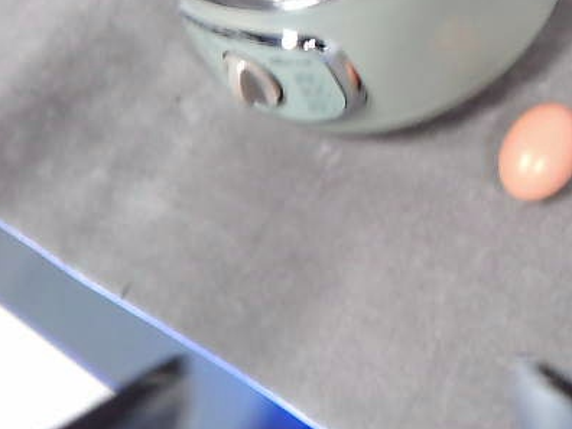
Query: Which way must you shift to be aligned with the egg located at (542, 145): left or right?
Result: right
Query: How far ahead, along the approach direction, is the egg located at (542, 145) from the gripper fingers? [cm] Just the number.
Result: 24.0
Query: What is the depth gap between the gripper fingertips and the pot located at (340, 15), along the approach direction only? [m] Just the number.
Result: 0.227
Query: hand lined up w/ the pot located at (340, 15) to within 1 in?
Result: No
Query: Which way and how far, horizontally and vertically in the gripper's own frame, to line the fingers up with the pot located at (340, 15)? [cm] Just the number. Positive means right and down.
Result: (-0.6, -6.2)
